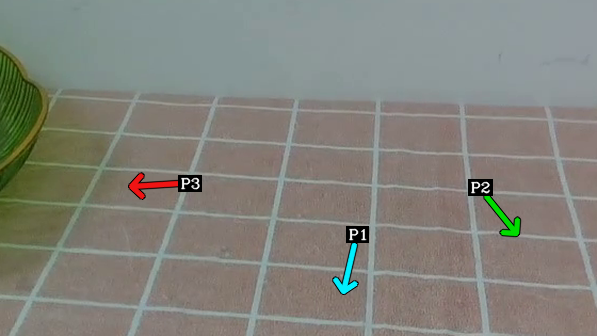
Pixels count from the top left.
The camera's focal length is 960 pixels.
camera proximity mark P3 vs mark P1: mark P1
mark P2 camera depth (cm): 45.5
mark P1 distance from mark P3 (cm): 13.5
